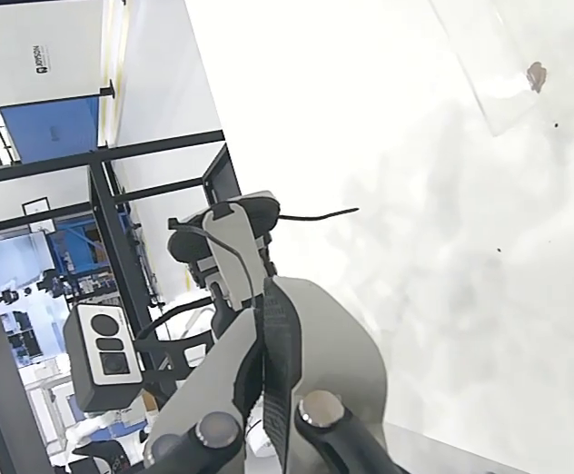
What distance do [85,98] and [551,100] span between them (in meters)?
4.201

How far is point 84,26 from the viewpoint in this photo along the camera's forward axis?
3.084 m

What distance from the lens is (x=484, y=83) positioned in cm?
26.4

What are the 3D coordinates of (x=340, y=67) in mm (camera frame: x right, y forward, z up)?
(39, 378, 135)

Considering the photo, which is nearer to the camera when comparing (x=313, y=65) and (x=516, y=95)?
(x=516, y=95)

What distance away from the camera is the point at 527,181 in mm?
254

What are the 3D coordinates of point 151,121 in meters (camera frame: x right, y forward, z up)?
(-1.083, 3.421, 0.841)

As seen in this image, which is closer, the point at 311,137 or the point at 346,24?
the point at 346,24

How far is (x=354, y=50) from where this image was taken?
359mm

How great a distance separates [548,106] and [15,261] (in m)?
4.386

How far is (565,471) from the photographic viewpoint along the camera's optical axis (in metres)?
0.265

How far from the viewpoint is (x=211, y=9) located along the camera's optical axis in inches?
22.52

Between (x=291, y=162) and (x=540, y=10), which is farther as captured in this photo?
(x=291, y=162)

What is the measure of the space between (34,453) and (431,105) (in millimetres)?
1116

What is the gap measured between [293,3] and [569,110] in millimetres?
278

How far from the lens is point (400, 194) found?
34.6 centimetres

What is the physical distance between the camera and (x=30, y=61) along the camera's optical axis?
3197 mm
